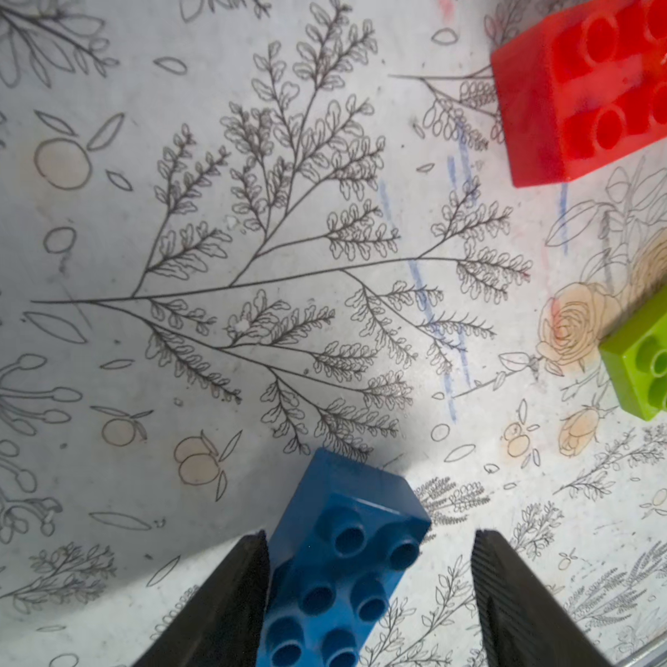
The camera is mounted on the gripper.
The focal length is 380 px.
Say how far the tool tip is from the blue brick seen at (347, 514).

14 mm

